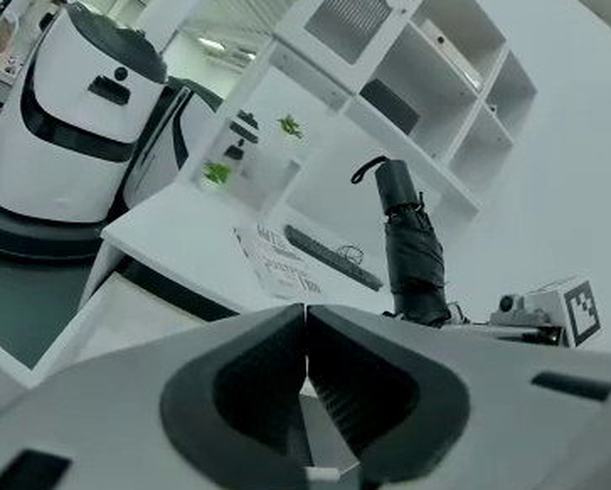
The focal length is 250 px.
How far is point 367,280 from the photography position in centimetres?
100.7

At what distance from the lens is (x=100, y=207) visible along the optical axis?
95.9 cm

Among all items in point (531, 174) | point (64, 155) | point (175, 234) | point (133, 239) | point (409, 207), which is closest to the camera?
point (409, 207)

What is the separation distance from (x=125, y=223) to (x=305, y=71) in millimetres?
617

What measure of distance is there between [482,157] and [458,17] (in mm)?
599

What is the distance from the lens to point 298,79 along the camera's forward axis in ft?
2.348

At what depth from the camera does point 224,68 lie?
4174 millimetres

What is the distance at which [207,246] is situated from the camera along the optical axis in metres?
0.508

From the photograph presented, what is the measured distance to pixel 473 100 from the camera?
2.366 ft

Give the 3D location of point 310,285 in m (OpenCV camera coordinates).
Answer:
(0.011, 0.092, 0.586)

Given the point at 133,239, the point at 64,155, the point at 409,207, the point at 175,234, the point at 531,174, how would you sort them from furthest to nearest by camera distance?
the point at 531,174 → the point at 64,155 → the point at 175,234 → the point at 133,239 → the point at 409,207

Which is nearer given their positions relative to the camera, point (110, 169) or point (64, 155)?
point (64, 155)

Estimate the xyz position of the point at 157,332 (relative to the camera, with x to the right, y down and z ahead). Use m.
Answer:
(-0.291, 0.187, 0.473)

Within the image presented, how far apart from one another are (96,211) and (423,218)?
1283mm

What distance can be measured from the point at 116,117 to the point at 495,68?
1487mm

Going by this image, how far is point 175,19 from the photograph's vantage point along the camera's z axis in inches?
42.95

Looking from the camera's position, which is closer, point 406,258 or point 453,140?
point 406,258

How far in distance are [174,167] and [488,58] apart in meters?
1.560

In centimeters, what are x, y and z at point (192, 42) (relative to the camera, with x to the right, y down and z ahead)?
(-233.0, -397.6, 379.5)

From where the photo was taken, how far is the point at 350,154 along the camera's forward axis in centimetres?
102.6

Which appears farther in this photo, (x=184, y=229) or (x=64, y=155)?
(x=64, y=155)

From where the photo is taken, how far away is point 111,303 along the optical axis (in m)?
0.445
